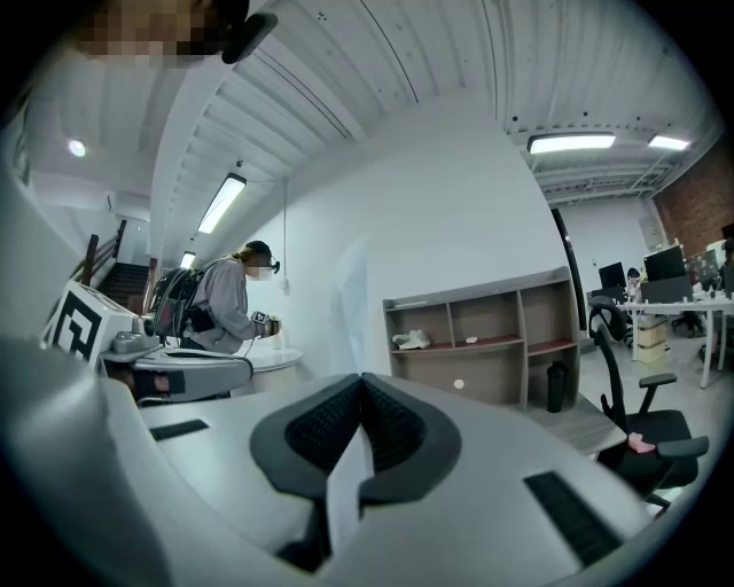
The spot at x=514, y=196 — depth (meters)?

0.655 m

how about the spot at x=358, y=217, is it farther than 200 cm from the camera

no

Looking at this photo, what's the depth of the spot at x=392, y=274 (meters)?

0.966 m

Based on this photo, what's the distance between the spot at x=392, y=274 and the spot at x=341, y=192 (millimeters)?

761 mm

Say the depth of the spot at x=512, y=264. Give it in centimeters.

66.9 cm

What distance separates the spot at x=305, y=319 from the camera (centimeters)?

129.3 cm

